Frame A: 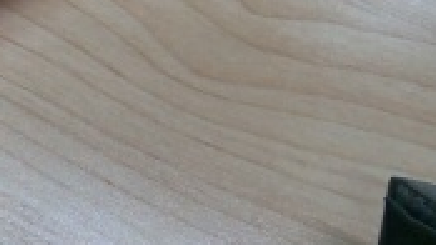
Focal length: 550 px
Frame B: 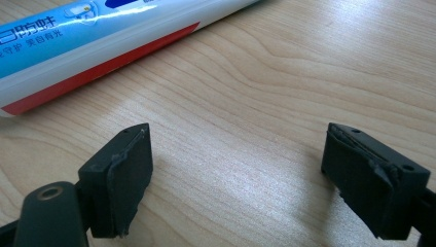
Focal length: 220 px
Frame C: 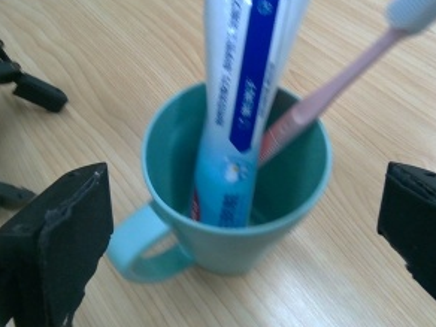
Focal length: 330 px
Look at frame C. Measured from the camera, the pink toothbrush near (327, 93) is 14.5 cm away.
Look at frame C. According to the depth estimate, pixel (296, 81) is 31.0 cm from the camera.
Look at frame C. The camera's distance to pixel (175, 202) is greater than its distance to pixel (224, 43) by 7.5 cm.
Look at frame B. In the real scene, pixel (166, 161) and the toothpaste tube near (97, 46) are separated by 6.6 cm, point to point.
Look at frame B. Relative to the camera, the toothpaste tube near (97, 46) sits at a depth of 11.0 cm.
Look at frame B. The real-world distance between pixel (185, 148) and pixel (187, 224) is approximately 3.4 cm.
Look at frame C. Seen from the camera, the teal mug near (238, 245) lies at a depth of 14.0 cm.
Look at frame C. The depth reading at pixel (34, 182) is 25.5 cm.
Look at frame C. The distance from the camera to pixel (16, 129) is 28.3 cm.
